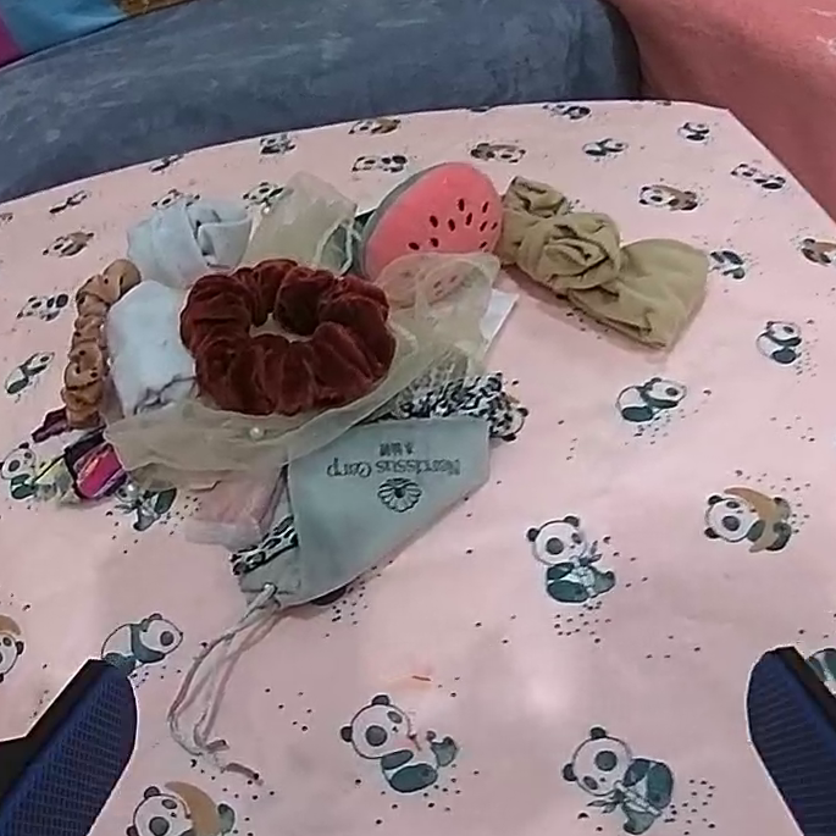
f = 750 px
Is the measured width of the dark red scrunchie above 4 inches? no
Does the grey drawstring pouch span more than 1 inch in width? yes
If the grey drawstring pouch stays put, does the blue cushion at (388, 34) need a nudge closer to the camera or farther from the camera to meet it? closer
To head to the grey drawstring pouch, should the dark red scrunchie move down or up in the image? down
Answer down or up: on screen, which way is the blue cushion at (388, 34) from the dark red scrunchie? up
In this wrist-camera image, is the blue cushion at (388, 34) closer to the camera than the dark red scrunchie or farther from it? farther
